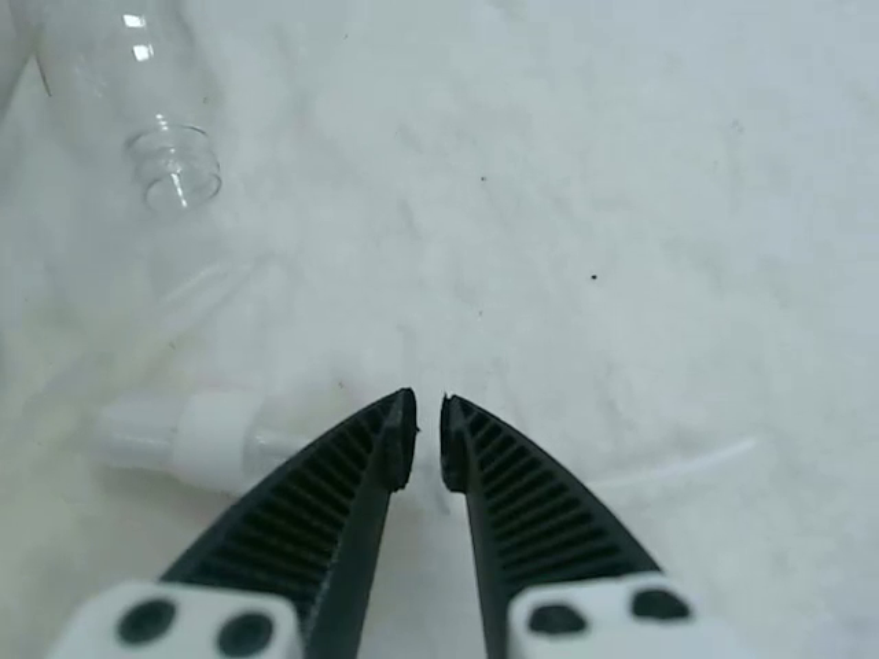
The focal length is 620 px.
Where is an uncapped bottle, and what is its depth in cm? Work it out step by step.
Pixel: (155, 131)
Opposite edges: (63, 123), (208, 71)
Apparent size = sqrt((208 - 63)^2 + (123 - 71)^2) = 154 px
True size ≈ 4.4 cm
Depth = focal length * true size / apparent size = 620 * 4.4 / 154 = 17.7 cm
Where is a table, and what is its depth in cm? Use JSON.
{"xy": [618, 205], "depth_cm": 16.2}
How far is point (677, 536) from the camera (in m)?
0.146
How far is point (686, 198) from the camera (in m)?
0.161
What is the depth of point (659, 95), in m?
0.167
